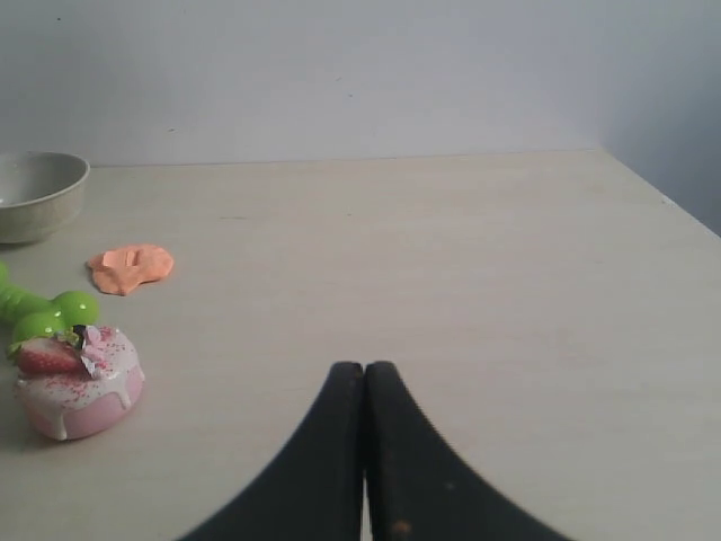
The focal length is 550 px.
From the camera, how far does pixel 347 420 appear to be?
0.296 ft

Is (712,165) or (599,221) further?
(712,165)

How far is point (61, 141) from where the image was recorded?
25.21 inches

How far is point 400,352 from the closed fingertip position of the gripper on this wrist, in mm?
281

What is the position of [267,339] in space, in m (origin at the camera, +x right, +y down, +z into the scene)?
(-0.067, 0.067, 0.406)

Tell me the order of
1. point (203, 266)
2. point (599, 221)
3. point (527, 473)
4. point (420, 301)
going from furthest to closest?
point (599, 221) → point (203, 266) → point (420, 301) → point (527, 473)

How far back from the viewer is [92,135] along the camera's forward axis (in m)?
0.641

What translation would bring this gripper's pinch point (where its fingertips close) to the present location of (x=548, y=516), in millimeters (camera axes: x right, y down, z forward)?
(97, 107, 173)

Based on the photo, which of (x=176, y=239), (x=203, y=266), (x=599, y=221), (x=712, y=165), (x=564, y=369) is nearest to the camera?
(x=564, y=369)

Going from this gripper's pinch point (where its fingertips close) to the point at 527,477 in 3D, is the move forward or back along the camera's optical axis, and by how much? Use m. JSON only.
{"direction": "forward", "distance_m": 0.193}

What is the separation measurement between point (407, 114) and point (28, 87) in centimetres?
42.0

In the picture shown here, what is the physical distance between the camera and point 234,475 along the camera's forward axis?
31.1 cm

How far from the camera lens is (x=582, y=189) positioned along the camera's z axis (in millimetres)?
633

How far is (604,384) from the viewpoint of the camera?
37.5 cm

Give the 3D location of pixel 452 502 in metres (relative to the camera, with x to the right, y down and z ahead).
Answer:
(0.011, 0.031, 0.068)

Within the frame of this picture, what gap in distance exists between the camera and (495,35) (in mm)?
632

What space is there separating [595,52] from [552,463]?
0.517 m

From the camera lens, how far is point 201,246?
0.514 meters

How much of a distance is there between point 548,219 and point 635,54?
0.258 metres

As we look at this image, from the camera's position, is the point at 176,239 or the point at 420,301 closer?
the point at 420,301

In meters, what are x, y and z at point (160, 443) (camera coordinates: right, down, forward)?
(-0.116, 0.114, 0.328)

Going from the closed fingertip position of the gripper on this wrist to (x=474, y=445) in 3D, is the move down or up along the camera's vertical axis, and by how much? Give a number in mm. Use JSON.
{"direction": "down", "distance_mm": 83}

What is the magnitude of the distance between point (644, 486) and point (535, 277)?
202mm

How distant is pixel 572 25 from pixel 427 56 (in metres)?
0.169

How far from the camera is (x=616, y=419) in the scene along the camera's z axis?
0.349 metres

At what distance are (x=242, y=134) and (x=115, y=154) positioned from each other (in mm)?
150

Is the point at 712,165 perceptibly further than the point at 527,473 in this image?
Yes
